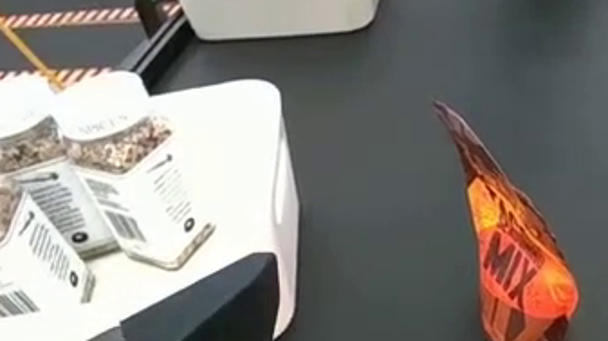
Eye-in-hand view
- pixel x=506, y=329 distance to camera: 10.1 inches.
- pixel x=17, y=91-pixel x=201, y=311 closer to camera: Pixel x=201, y=311.
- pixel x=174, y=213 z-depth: 13.3 inches.
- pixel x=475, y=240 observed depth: 12.8 inches.
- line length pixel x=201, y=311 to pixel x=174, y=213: 10.3 inches.
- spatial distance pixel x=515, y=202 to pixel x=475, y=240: 4.8 inches.
